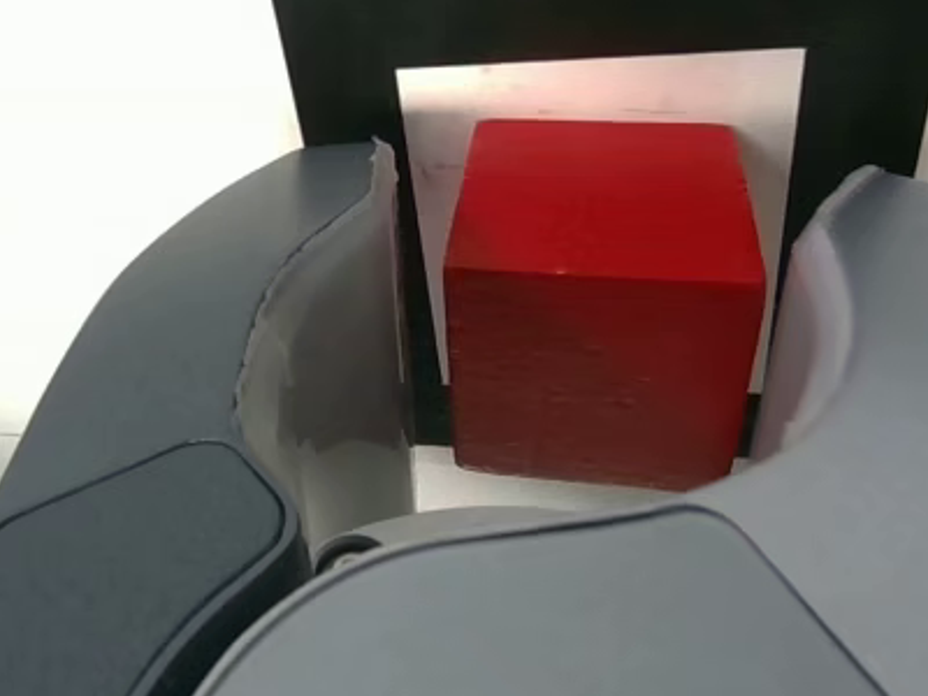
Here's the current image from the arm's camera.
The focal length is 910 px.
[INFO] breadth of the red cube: 3.9 centimetres
